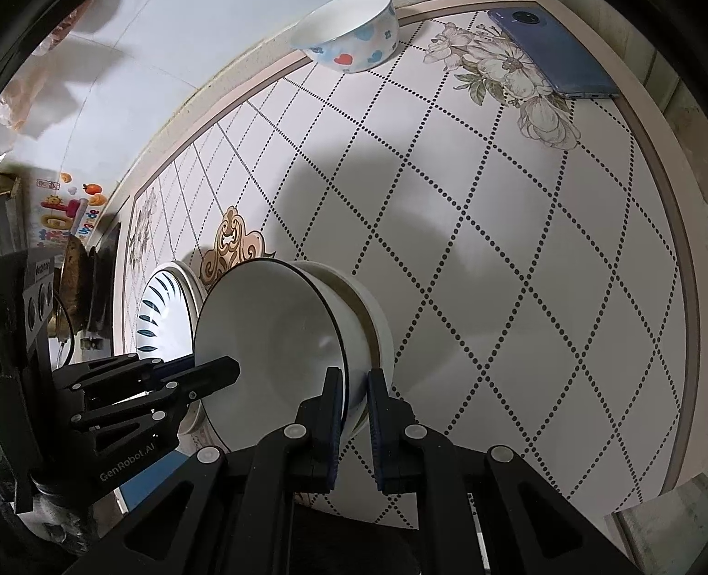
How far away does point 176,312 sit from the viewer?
0.951ft

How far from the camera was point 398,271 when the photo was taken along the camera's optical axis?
0.194m

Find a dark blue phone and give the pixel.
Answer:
[557, 56]

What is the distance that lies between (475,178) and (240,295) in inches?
6.73

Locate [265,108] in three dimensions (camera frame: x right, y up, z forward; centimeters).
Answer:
(-11.0, 22.9, 29.3)

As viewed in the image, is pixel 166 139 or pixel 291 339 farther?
pixel 166 139

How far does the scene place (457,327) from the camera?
0.562ft

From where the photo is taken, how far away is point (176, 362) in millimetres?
149

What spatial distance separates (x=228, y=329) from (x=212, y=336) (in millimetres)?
11

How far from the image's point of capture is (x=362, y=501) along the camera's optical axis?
0.599 feet

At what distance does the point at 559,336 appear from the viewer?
0.139 m

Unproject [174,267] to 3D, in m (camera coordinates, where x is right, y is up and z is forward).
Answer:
(-0.198, 0.025, 0.266)

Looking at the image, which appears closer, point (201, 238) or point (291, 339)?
point (291, 339)

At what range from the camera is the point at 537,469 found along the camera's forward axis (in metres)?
0.129

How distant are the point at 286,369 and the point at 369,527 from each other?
162mm

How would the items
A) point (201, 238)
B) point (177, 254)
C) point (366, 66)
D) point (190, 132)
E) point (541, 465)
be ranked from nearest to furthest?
1. point (541, 465)
2. point (366, 66)
3. point (201, 238)
4. point (177, 254)
5. point (190, 132)

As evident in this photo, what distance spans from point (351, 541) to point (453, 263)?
0.249 m

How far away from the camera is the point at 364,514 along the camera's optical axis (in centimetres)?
18.0
